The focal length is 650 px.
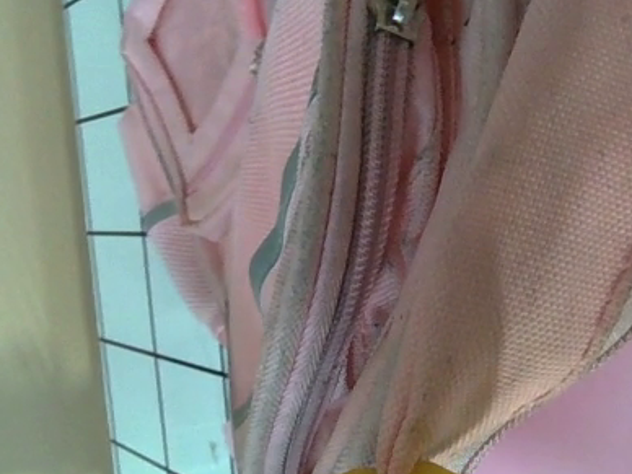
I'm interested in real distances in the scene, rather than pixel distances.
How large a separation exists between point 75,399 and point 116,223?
0.225 meters

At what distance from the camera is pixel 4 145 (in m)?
0.627

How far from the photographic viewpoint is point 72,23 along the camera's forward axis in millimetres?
586

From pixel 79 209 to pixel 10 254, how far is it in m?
0.078

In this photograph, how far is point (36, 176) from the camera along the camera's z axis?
64.5 centimetres

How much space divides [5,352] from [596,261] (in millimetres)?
641

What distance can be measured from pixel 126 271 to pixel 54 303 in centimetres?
14.4

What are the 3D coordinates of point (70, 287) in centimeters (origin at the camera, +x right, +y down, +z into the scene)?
(-24.6, 5.2, 66.9)

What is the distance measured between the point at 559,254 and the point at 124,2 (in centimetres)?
48.3

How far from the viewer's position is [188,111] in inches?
14.73

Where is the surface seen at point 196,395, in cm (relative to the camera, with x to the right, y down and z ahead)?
(-9.1, 12.1, 49.6)

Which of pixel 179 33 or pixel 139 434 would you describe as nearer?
pixel 179 33

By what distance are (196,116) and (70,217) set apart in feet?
1.122

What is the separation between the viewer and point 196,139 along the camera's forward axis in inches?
14.67

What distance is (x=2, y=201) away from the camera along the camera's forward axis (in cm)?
62.7

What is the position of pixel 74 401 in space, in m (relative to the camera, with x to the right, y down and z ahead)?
(-0.248, 0.170, 0.677)

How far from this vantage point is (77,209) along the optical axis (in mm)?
637

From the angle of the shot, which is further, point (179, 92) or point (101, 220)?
point (101, 220)

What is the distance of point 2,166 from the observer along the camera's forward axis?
24.67 inches

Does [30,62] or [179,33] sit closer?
[179,33]

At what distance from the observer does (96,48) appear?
21.90 inches
